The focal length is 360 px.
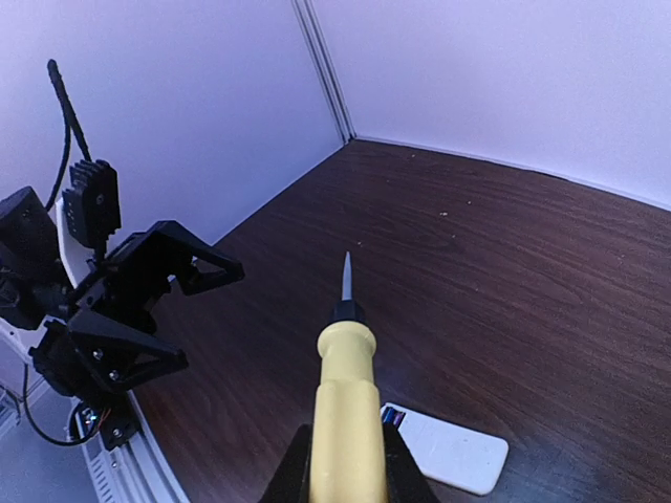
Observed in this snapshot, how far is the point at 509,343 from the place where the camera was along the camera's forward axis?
350mm

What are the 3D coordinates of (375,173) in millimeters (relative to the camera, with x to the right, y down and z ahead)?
(70, -152, 698)

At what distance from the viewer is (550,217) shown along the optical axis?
466mm

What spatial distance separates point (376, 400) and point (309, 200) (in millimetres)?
623

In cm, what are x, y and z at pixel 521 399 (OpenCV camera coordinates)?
(17.9, 14.9, 29.9)

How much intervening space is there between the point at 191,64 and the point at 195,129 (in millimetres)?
131

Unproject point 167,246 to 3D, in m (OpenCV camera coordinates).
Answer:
(-0.143, -0.002, 0.270)

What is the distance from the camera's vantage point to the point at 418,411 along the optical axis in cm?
32.8

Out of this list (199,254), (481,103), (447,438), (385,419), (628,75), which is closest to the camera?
(199,254)

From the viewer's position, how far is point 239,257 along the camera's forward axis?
619 mm

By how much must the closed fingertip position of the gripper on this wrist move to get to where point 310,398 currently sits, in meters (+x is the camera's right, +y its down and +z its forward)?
(-0.035, 0.113, 0.283)

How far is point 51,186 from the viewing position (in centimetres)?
46.7

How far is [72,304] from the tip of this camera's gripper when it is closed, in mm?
211

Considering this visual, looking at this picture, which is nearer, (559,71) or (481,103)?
(559,71)

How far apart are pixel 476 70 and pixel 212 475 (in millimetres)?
717

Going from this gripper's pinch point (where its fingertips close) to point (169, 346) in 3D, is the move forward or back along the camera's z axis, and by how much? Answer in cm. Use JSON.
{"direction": "forward", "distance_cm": 9.6}

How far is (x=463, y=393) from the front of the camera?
1.071ft

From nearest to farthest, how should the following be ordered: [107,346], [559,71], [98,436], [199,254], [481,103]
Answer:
1. [107,346]
2. [199,254]
3. [98,436]
4. [559,71]
5. [481,103]

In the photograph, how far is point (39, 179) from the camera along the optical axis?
17.57 inches

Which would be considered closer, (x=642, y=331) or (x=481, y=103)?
(x=642, y=331)

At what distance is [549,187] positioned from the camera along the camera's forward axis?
0.515m

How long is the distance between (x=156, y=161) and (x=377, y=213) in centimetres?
42.2

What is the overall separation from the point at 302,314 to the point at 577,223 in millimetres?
417

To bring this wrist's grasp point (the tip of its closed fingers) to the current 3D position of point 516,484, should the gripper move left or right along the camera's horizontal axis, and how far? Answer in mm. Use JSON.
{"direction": "right", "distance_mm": 154}

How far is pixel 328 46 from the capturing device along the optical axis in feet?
2.426

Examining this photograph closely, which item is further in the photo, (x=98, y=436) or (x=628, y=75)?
(x=98, y=436)

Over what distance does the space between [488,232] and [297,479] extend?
1.579ft
